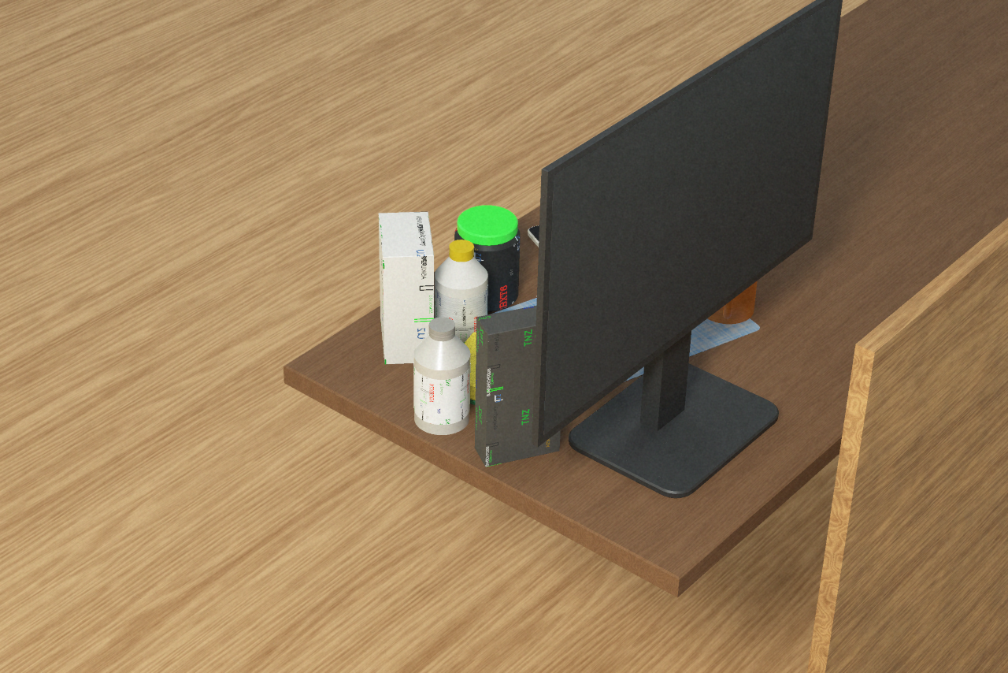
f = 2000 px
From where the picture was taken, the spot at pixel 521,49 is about 473 cm away.
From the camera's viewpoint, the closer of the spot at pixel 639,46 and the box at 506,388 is the box at 506,388.
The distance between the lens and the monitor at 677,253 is 217 cm.
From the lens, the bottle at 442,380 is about 228 cm away.
